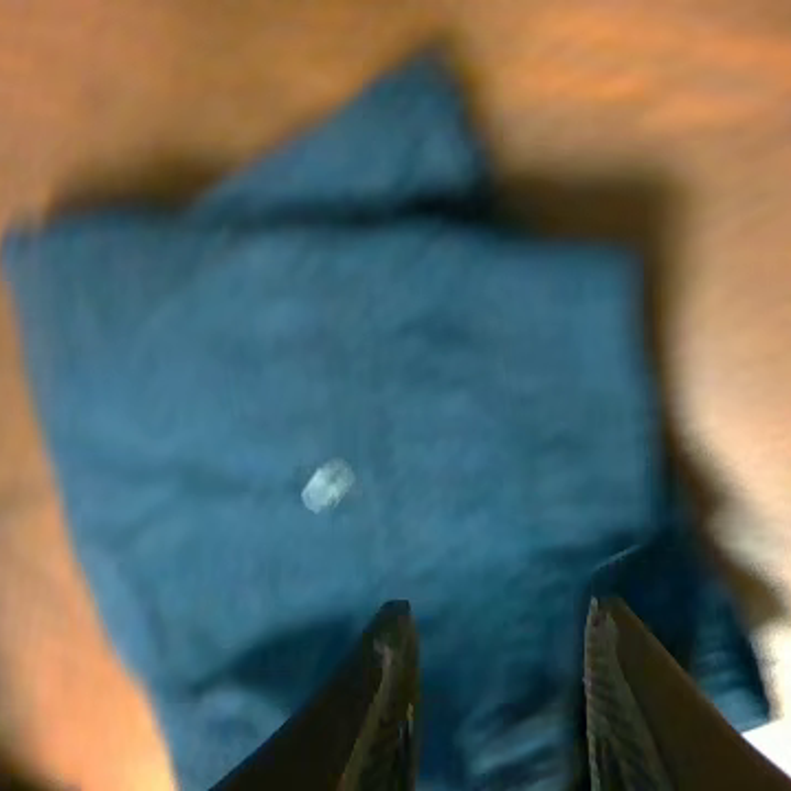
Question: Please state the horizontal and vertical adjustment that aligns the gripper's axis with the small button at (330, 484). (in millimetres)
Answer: 64 mm to the left; 73 mm down.

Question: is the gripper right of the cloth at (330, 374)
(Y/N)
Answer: Y.

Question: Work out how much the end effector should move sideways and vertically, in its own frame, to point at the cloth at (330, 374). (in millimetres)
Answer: 61 mm to the left; 30 mm down.

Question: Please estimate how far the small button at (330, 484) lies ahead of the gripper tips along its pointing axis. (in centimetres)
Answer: ~15.9 cm.

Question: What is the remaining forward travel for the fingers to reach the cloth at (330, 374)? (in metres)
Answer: ~0.165 m.

